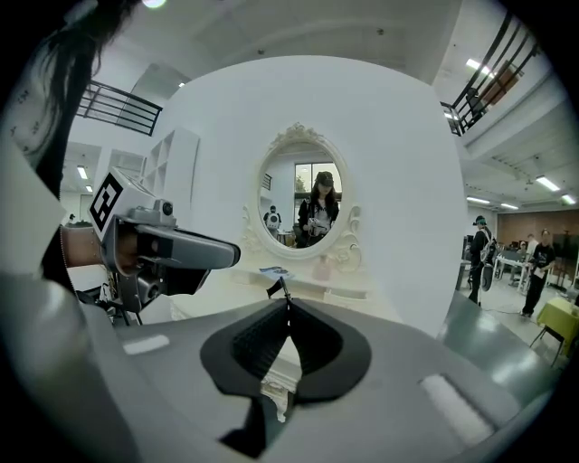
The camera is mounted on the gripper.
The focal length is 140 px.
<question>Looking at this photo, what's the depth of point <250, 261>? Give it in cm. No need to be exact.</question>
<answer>It's 73 cm away.</answer>
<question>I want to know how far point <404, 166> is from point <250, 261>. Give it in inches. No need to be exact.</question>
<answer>Somewhere around 36 in.</answer>
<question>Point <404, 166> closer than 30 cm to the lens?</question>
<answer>No</answer>
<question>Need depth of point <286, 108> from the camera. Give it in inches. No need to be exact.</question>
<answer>I'd estimate 25 in.</answer>
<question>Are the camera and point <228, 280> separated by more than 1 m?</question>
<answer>No</answer>
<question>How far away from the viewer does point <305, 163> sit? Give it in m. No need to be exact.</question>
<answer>It's about 0.66 m away.</answer>
